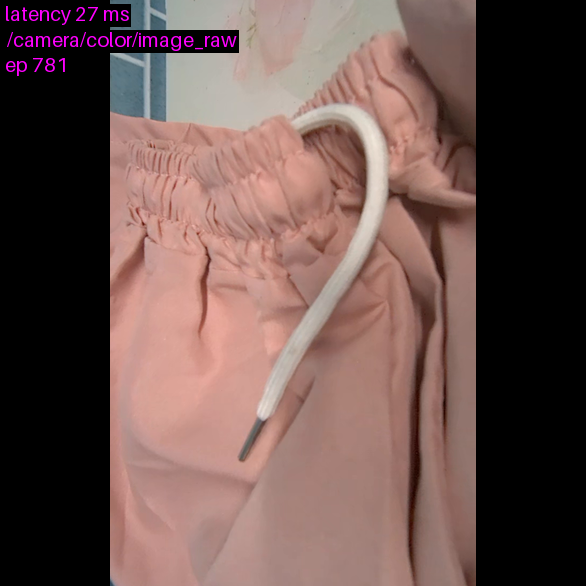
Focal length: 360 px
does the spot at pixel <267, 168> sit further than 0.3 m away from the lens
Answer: no
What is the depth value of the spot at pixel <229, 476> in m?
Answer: It's 0.158 m away.
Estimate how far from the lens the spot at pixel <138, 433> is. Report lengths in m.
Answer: Its depth is about 0.178 m.
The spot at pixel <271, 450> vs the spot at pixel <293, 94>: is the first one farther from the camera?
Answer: no
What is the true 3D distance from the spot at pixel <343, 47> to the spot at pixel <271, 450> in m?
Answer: Estimated: 0.242 m.
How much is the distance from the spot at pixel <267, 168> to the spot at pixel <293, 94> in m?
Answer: Close to 0.180 m.
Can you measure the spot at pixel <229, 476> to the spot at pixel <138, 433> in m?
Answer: That's roughly 0.049 m.
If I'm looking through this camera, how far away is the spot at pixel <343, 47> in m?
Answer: About 0.229 m.
